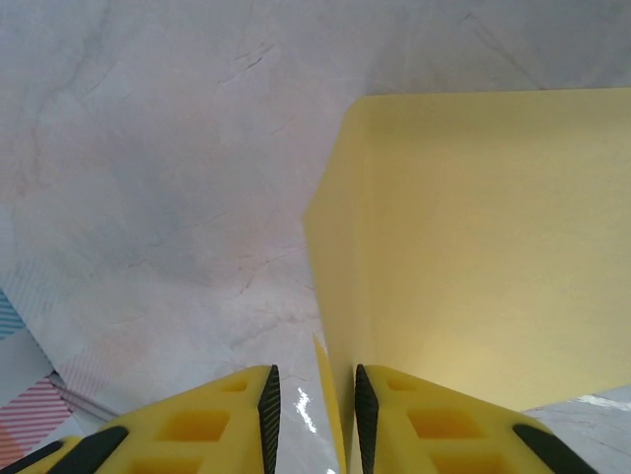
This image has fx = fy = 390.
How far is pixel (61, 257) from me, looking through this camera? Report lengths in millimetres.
I'd estimate 348 millimetres.
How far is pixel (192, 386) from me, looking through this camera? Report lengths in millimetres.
I'd estimate 331 millimetres.
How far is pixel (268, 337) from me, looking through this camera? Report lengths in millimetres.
I'd estimate 238 millimetres.
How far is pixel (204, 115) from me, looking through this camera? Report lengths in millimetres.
I'd estimate 180 millimetres.
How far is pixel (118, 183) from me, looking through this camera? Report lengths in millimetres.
I'd estimate 243 millimetres.
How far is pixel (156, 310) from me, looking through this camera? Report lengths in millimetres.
I'd estimate 299 millimetres.
